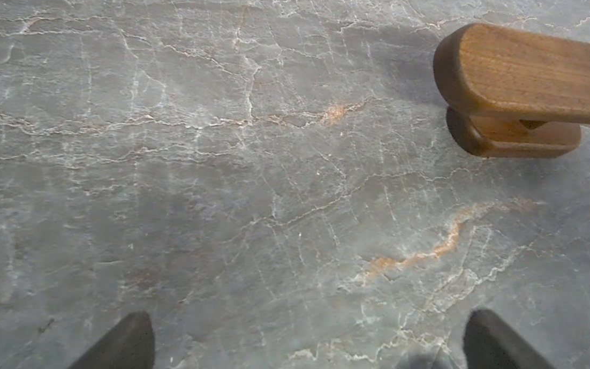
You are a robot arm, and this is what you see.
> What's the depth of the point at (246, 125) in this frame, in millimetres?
229 mm
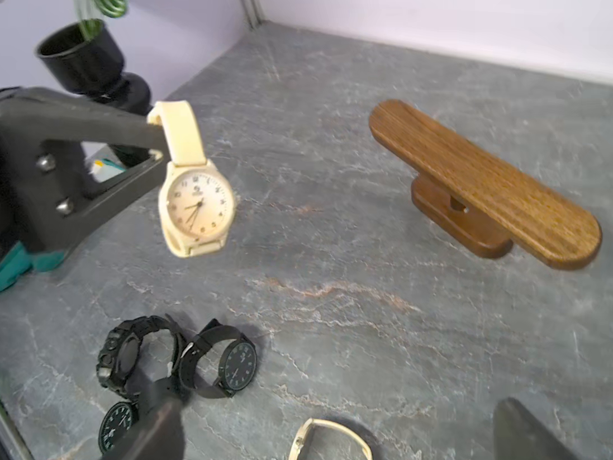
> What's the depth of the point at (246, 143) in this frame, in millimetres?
586 mm
